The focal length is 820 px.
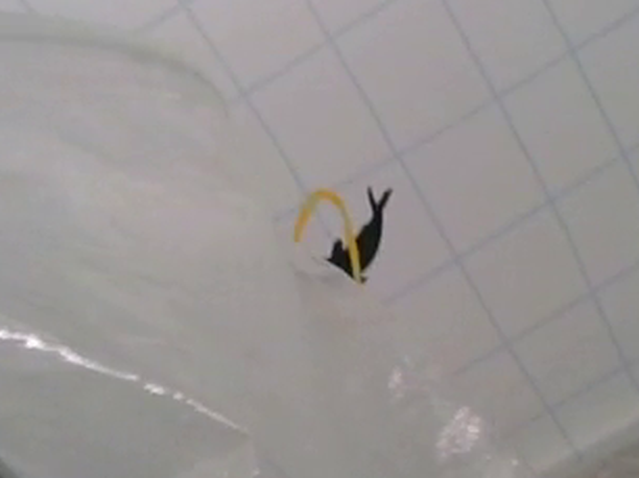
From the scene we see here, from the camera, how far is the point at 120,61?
60.0 centimetres

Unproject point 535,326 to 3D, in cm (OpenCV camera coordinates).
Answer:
(17.0, 6.9, 63.0)

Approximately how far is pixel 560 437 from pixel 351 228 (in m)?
0.248

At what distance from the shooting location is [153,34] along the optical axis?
1.932 feet

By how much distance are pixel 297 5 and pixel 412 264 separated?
20.1 cm

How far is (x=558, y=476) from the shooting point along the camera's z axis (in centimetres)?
62.4

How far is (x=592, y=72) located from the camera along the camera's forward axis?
0.580 meters

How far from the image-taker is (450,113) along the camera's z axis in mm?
592

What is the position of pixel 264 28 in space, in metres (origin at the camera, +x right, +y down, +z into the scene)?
(-0.036, -0.143, 0.584)

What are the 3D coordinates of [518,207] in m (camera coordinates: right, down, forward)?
(0.149, -0.023, 0.607)

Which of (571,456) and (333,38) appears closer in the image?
(333,38)

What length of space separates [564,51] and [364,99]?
14.5cm

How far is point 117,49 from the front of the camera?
597 millimetres

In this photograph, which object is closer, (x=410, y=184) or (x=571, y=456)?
(x=410, y=184)

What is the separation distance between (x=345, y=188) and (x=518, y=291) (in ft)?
0.509

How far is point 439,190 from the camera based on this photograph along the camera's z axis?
1.992 ft

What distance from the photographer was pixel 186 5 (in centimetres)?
58.3

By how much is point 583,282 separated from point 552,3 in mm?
206

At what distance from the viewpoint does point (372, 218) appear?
2.019ft

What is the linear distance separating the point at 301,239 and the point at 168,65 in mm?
153
